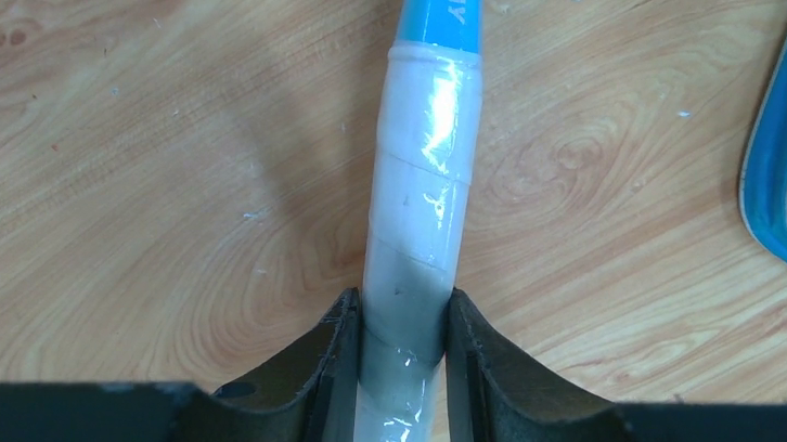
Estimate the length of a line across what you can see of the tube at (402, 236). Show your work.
Real size ≈ 2.5 cm
Edge pixels: (369, 232), (460, 244)
Size in the image = √((460 − 369)² + (244 − 232)²) = 92 px
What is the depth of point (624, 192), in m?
0.160
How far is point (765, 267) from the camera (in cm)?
17.9
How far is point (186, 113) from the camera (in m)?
0.133
